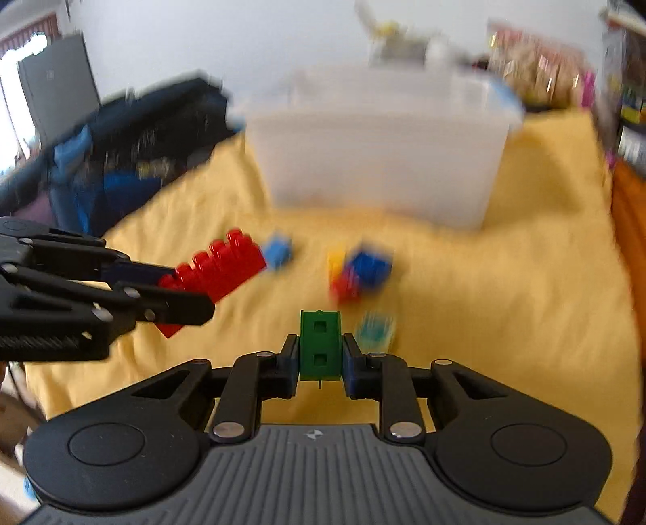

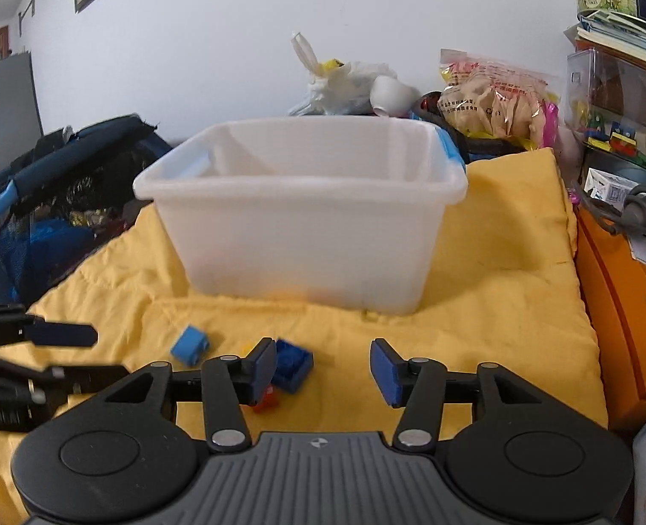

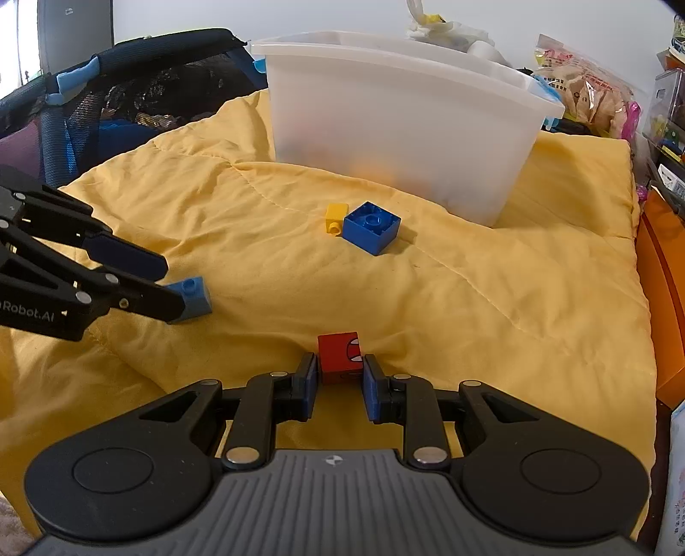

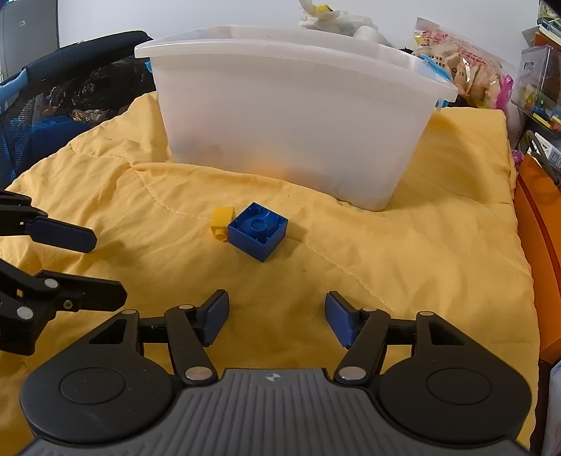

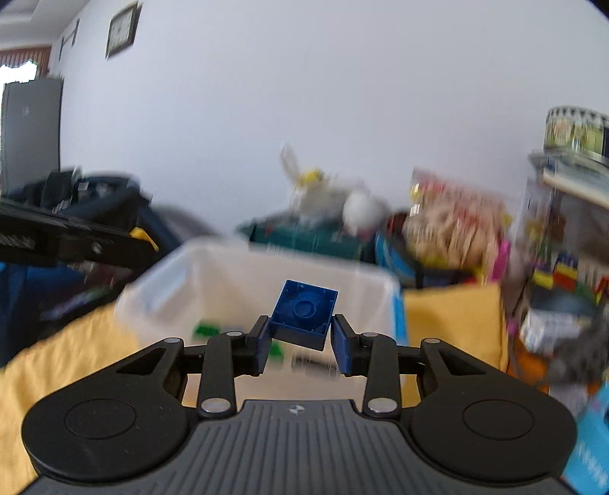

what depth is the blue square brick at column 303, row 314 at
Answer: 0.134 meters
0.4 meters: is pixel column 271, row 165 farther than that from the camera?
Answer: yes
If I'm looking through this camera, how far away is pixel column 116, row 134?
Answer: 1.087 meters
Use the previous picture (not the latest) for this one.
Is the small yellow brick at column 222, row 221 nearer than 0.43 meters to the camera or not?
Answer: yes
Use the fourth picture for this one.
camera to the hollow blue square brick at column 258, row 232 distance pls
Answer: 0.170 meters
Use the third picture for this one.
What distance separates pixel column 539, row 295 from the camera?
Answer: 0.197 meters
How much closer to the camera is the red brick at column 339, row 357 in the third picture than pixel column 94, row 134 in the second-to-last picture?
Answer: 0.151 meters
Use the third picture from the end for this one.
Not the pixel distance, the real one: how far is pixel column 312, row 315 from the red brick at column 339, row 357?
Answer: 0.051 meters
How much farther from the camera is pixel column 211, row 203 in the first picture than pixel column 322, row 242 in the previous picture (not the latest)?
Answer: 0.161 meters
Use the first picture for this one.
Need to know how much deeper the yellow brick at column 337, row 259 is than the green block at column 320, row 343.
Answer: 0.117 meters
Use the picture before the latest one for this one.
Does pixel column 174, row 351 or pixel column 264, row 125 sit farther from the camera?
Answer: pixel column 264, row 125
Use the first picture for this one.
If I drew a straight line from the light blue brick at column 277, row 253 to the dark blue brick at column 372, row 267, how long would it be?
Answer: 0.083 meters
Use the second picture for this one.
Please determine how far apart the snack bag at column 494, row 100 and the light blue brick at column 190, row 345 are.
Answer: 0.531 meters
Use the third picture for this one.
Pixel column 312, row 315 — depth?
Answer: 0.180 meters
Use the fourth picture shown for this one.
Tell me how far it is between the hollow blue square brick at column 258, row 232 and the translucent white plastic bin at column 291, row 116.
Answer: 0.091 meters
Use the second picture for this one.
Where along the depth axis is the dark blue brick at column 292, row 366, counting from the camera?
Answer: 0.213 meters
